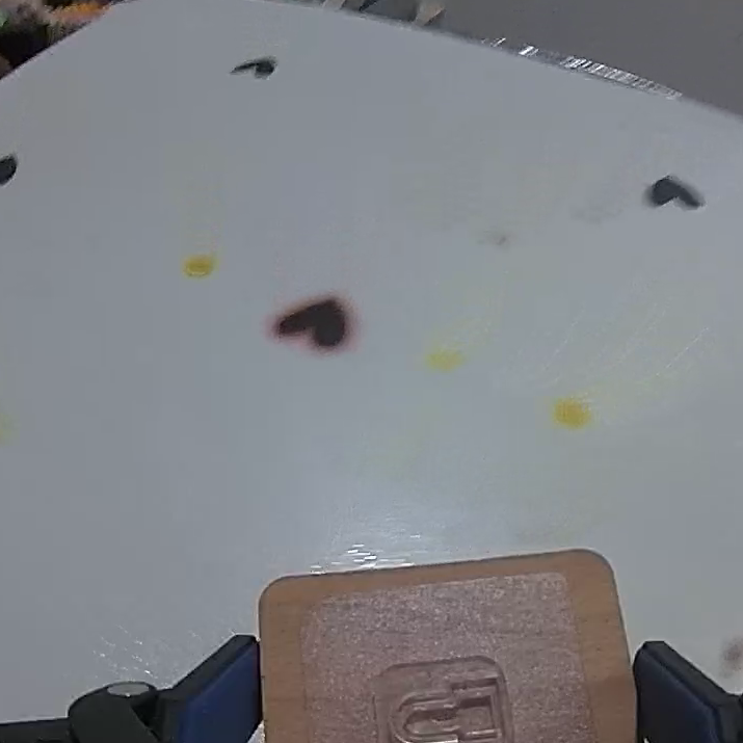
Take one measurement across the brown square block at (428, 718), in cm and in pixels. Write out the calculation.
Actual size ≈ 6.5 cm
Endpoints: (266, 733), (634, 699)
Size in the image = √((634 − 266)² + (733 − 699)²) = 370 px
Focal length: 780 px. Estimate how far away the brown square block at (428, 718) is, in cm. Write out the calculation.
Distance = focal length × actual size / size in the image = 780 × 6.5 / 370 = 13.7 cm
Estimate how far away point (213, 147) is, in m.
0.351
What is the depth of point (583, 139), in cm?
38.1
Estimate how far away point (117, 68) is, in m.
0.397
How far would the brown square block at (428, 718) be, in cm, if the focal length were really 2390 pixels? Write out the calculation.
Distance = focal length × actual size / size in the image = 2390 × 6.5 / 370 = 42.0 cm
